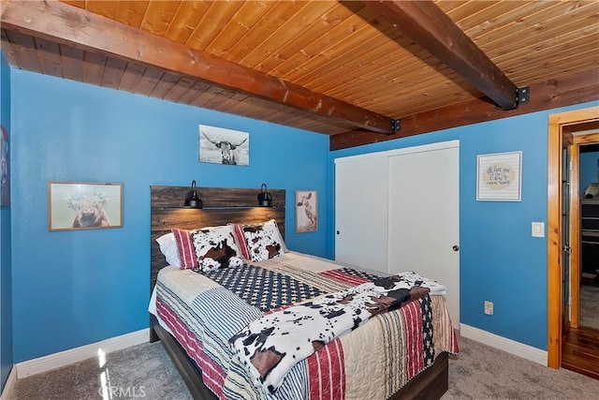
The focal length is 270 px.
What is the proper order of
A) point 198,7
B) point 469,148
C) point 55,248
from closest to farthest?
point 198,7 < point 55,248 < point 469,148

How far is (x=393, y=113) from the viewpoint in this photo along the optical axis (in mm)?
3295

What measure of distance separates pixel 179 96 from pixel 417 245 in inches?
123

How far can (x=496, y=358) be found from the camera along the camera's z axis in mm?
2420

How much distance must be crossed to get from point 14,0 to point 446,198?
3630mm

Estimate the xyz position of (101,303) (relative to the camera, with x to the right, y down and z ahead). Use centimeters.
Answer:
(-182, 96, 247)

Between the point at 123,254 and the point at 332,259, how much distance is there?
285 centimetres

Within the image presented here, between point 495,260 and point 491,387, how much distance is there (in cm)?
114

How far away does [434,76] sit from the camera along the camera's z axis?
2.27 metres

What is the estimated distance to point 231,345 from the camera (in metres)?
1.29

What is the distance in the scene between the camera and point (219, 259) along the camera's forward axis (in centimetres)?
257

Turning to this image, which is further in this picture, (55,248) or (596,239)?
(596,239)

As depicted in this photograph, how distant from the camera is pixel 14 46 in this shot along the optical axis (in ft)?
5.85

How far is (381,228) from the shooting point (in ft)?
11.9

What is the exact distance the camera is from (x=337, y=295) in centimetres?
172

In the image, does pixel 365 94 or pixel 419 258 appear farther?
pixel 419 258

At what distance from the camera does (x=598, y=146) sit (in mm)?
4254

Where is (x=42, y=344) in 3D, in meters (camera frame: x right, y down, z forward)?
(-2.12, 1.19, 2.21)

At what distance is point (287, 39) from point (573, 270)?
383 centimetres

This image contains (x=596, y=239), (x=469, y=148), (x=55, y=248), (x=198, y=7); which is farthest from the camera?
(x=596, y=239)

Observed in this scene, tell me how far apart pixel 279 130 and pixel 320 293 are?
250cm

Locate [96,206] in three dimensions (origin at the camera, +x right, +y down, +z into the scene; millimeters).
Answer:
(-1838, 59, 2438)

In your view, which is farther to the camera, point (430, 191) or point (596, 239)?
point (596, 239)
